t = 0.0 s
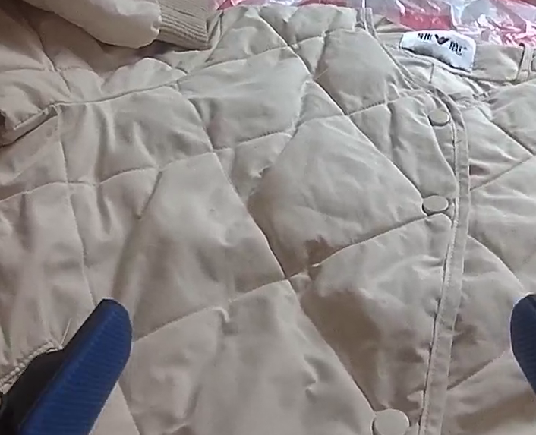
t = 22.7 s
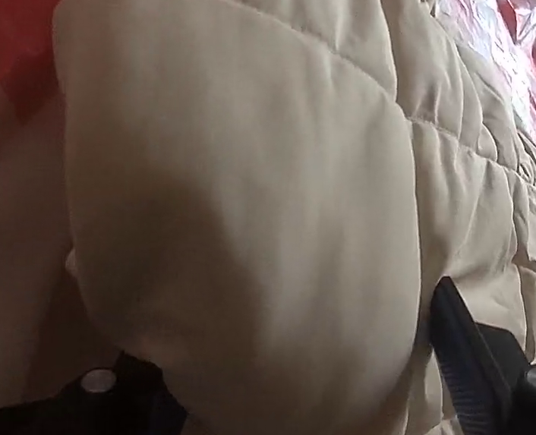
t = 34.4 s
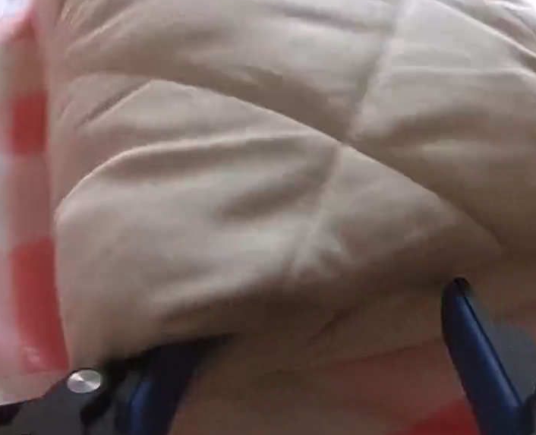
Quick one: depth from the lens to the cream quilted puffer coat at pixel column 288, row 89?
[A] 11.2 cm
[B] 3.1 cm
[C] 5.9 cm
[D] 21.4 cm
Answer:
[A] 11.2 cm
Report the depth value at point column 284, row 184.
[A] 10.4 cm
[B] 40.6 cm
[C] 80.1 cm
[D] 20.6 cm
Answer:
[A] 10.4 cm
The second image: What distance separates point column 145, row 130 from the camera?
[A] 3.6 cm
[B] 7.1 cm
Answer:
[B] 7.1 cm
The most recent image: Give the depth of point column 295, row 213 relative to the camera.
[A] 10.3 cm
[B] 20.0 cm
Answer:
[A] 10.3 cm
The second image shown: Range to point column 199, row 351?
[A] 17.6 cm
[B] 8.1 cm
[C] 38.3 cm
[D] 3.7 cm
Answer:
[B] 8.1 cm
